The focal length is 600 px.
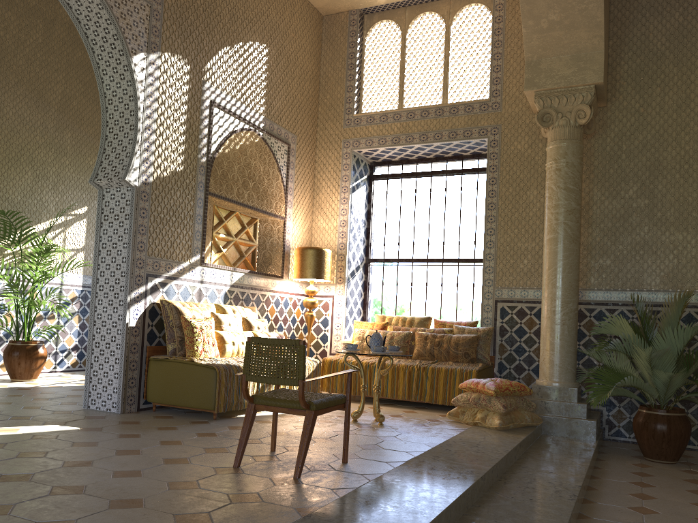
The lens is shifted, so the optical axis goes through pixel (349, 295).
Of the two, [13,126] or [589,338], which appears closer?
[589,338]

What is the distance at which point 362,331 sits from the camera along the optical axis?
37.4ft

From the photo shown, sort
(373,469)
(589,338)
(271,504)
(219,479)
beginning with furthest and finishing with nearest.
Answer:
(589,338) → (373,469) → (219,479) → (271,504)

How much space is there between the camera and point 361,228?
13027 mm

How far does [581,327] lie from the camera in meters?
10.4

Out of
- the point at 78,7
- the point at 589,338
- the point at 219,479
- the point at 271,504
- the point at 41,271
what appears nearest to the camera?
the point at 271,504

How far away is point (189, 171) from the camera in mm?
9291

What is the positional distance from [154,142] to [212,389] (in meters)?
3.62

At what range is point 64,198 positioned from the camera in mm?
13183

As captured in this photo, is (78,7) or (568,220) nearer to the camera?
(78,7)

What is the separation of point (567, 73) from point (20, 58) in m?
10.5

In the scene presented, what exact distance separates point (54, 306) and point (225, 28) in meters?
7.03

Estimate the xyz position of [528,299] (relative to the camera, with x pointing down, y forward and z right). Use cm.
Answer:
(7, 1079, 321)

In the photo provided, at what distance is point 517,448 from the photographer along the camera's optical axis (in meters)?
7.37

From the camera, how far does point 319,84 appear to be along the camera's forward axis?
12949 mm

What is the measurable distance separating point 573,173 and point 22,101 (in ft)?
35.2

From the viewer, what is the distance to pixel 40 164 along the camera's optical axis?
12629 millimetres

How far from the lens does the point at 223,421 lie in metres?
7.98

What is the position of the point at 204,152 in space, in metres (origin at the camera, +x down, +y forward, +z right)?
(-2.26, 9.58, -2.30)

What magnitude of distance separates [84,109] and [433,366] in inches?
384

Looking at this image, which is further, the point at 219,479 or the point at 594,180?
the point at 594,180

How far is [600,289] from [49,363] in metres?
11.1

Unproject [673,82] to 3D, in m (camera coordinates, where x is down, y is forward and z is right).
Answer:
(-3.53, 10.02, 5.38)
